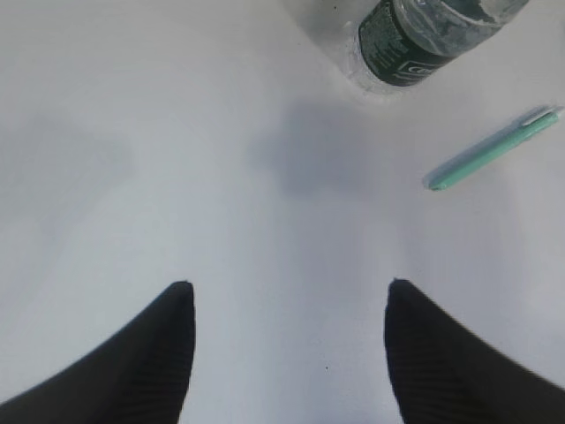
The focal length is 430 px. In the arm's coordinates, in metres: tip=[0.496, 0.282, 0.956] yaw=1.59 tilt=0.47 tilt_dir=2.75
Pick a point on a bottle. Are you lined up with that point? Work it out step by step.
Bottle: pixel (409, 37)
Going straight down, the gripper lands at: (234, 260)
Gap right in the image ~ 0.088 m
Gap up in the image ~ 0.129 m
Image right, in the arm's axes = (cos(yaw), sin(yaw)) = (cos(1.59), sin(1.59)) = (-0.019, 1.000)
Image up, in the arm's axes = (-sin(yaw), cos(yaw)) = (-1.000, -0.019)
Move = gap right * image right + gap up * image up = 0.088 * (-0.019, 1.000) + 0.129 * (-1.000, -0.019) = (-0.131, 0.086) m
New position = tip + move = (0.496, 0.282) + (-0.131, 0.086) = (0.365, 0.368) m
Length of the move = sqrt((-0.131)**2 + 0.086**2) = 0.157 m
Lined up (within 0.02 m)? 0.157 >= 0.02, so no
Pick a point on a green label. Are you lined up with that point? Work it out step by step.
Green label: pixel (393, 56)
Going straight down, the gripper lands at: (234, 260)
Gap right in the image ~ 0.089 m
Gap up in the image ~ 0.126 m
Image right, in the arm's axes = (cos(yaw), sin(yaw)) = (cos(1.59), sin(1.59)) = (-0.019, 1.000)
Image up, in the arm's axes = (-sin(yaw), cos(yaw)) = (-1.000, -0.019)
Move = gap right * image right + gap up * image up = 0.089 * (-0.019, 1.000) + 0.126 * (-1.000, -0.019) = (-0.128, 0.087) m
New position = tip + move = (0.496, 0.282) + (-0.128, 0.087) = (0.368, 0.369) m
Length of the move = sqrt((-0.128)**2 + 0.087**2) = 0.155 m
Lined up (within 0.02 m)? 0.155 >= 0.02, so no
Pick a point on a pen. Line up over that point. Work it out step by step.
Pen: pixel (544, 119)
Going straight down, the gripper lands at: (234, 260)
Gap right in the image ~ 0.237 m
Gap up in the image ~ 0.107 m
Image right, in the arm's axes = (cos(yaw), sin(yaw)) = (cos(1.59), sin(1.59)) = (-0.019, 1.000)
Image up, in the arm's axes = (-sin(yaw), cos(yaw)) = (-1.000, -0.019)
Move = gap right * image right + gap up * image up = 0.237 * (-0.019, 1.000) + 0.107 * (-1.000, -0.019) = (-0.112, 0.235) m
New position = tip + move = (0.496, 0.282) + (-0.112, 0.235) = (0.384, 0.517) m
Length of the move = sqrt((-0.112)**2 + 0.235**2) = 0.260 m
Lined up before moving (within 0.02 m)? 0.260 >= 0.02, so no
